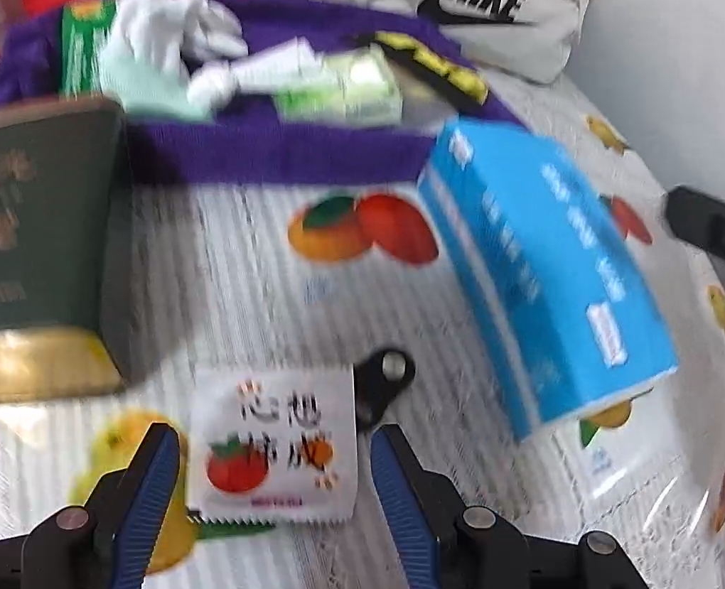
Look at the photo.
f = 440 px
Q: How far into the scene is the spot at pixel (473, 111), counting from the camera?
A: Somewhere near 25.0 cm.
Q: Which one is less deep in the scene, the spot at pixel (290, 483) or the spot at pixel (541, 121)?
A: The spot at pixel (290, 483) is nearer the lens.
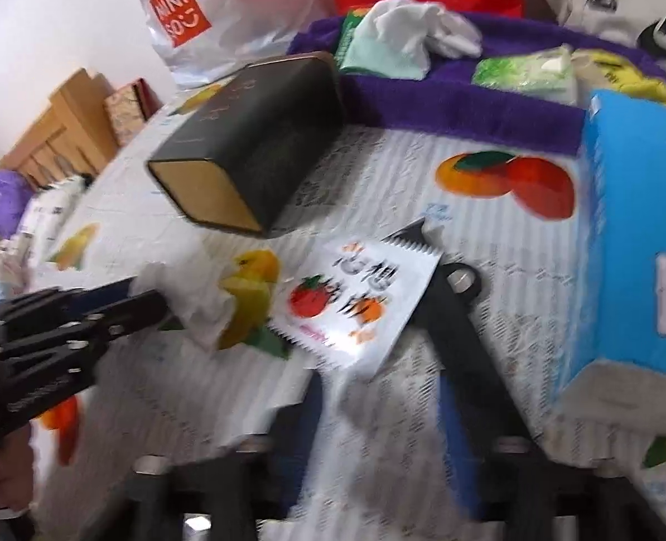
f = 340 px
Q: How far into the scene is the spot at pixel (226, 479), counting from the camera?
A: Somewhere near 6.4 cm.
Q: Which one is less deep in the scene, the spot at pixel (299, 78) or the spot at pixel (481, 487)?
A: The spot at pixel (481, 487) is nearer the lens.
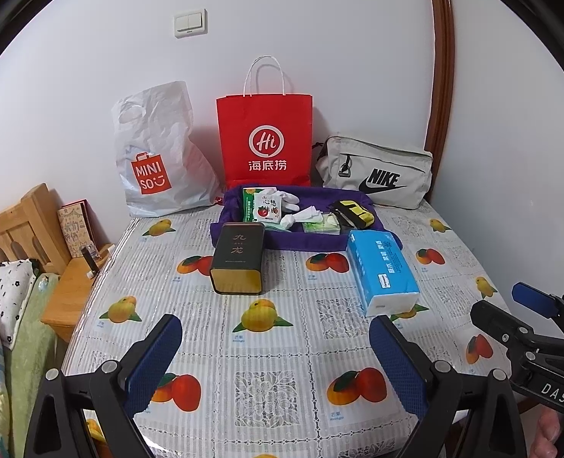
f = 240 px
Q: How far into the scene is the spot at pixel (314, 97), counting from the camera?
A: Somewhere near 61.0 cm.
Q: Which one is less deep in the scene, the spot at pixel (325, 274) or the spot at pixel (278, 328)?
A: The spot at pixel (278, 328) is nearer the lens.
